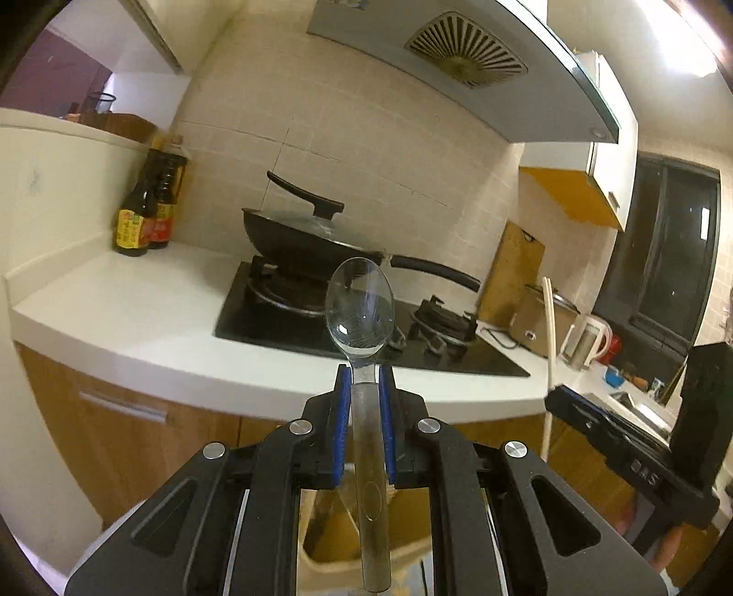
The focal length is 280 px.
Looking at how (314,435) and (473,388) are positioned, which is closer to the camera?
(314,435)

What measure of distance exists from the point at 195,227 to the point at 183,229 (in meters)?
0.040

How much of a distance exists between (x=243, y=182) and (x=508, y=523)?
2.892 ft

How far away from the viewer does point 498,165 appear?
0.954 m

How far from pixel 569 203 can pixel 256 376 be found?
57.01 inches

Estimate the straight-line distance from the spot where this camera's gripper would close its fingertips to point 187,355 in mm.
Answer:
268

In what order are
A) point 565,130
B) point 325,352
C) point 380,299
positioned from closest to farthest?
point 380,299 < point 325,352 < point 565,130

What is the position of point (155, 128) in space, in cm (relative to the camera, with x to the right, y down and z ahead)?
(-59.7, -49.6, 50.6)

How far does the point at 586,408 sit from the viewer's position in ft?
0.443

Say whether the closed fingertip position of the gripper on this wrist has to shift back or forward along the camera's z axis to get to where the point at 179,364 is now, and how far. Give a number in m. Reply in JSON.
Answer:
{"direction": "forward", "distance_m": 0.135}

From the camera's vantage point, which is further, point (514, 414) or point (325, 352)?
point (514, 414)

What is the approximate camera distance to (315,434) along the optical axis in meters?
0.077

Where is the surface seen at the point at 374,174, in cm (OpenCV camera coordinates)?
(2.5, -41.4, 83.5)

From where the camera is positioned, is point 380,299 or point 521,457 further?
point 380,299

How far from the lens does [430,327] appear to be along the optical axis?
2.364 ft

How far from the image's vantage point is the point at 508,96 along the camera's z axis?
635mm

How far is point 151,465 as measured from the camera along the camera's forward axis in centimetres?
29.9

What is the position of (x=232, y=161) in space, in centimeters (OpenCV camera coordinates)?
(-39.1, -41.7, 68.1)

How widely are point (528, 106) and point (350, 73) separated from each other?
23.12 inches

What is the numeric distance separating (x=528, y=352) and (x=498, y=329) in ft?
0.636

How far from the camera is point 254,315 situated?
0.447 meters

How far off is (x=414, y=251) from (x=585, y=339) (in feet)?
2.680

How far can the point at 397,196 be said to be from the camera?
888mm

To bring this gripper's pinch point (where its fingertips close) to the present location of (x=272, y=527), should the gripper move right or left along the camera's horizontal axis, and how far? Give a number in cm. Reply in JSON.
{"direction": "left", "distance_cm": 2.0}

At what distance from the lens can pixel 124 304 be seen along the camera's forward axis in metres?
0.308

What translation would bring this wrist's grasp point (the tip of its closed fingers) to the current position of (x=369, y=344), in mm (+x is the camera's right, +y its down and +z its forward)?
(2, -14, 10)

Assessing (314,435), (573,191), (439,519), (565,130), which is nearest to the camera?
(439,519)
